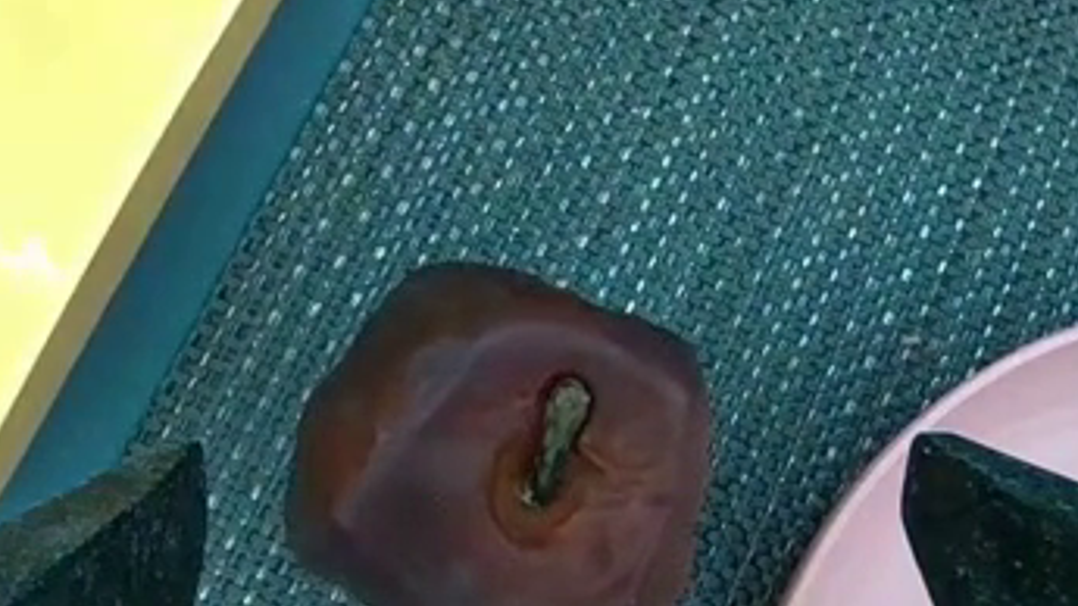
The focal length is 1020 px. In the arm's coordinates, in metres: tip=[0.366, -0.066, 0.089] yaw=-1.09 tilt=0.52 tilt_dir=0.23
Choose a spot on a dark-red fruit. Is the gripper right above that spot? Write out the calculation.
Dark-red fruit: pixel (504, 470)
Spot straight below the gripper: (532, 487)
Error right in the picture: about -0.004 m
Error up in the picture: about 0.002 m
Picture right, in the arm's axes = (cos(yaw), sin(yaw)) = (cos(-1.09), sin(-1.09)) = (0.462, -0.887)
Picture up, in the arm's axes = (-sin(yaw), cos(yaw)) = (0.887, 0.462)
Move = error right * picture right + error up * picture up = -0.004 * (0.462, -0.887) + 0.002 * (0.887, 0.462) = (0.000, 0.004) m
Goal = tip + move = (0.366, -0.066) + (0.000, 0.004) = (0.366, -0.062) m
Length of the move = sqrt(0.000^2 + 0.004^2) = 0.004 m
Lined up (within 0.02 m)? 0.004 < 0.02, so yes
